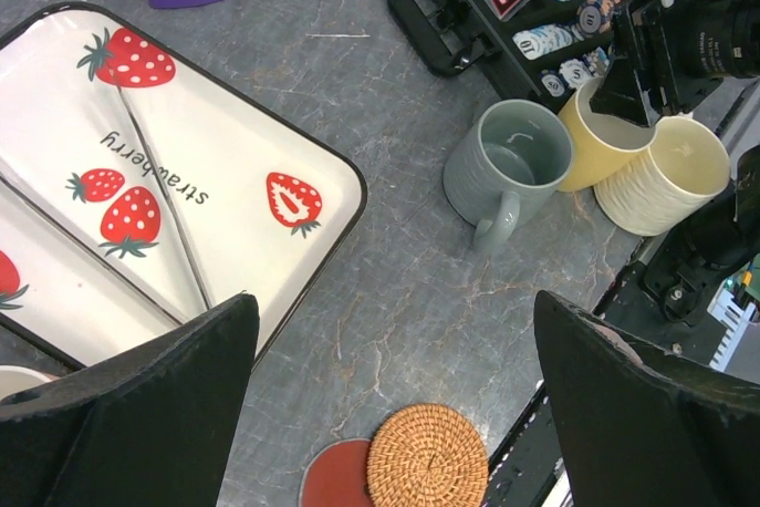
### Given a 20 cm finger opening, is the grey-green mug located at (528, 166) narrow enough? Reply YES or NO.
YES

### From the grey-green mug located at (528, 166), in which camera directions and by how much does the brown wooden coaster located at (426, 463) lie? Left/right, up/down, forward/back please.
left: 10.3 cm, down: 24.7 cm, back: 8.5 cm

